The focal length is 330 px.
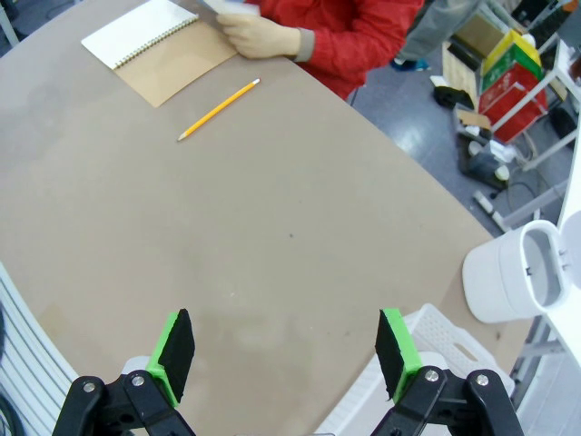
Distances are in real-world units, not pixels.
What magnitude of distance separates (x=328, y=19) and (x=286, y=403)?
685mm

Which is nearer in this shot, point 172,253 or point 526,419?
point 172,253

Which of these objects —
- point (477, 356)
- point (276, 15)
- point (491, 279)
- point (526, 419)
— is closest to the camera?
point (477, 356)

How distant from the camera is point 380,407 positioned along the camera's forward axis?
393 mm

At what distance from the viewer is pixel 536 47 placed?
214.2 cm

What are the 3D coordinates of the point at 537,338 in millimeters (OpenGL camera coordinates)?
(1430, -646, -1442)

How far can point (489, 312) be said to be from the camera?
427 mm

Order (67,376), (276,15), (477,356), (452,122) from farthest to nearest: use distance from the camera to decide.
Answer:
(452,122) > (276,15) > (477,356) > (67,376)

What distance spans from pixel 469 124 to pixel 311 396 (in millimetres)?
1935

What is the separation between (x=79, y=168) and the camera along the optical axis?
0.425 meters

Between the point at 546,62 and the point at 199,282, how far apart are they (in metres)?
3.163

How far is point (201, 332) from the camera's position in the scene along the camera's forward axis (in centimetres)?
39.0

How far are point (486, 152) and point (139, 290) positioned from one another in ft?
5.904

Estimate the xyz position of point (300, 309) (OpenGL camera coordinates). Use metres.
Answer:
(0.013, -0.108, -0.422)

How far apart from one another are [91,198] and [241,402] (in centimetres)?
34.7

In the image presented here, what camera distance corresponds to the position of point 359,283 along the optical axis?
0.448 m

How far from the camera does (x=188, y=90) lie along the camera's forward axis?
1.642 feet

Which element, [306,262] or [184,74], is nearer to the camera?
[306,262]

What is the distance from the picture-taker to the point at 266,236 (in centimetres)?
44.5

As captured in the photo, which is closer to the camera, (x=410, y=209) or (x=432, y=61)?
(x=410, y=209)

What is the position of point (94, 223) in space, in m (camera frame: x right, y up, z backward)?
(-0.271, 0.003, -0.405)

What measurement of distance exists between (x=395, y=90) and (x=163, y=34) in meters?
1.625

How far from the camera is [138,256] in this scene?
0.404m
